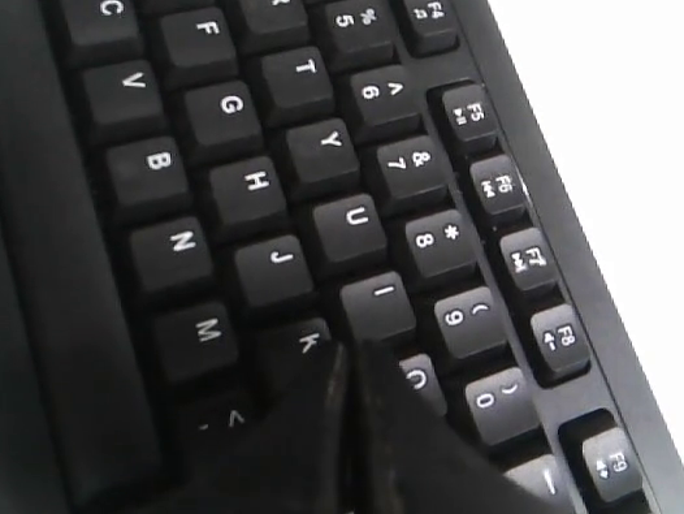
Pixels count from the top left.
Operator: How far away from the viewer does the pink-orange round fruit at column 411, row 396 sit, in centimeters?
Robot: The camera can't see the pink-orange round fruit from here.
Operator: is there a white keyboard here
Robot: Nope
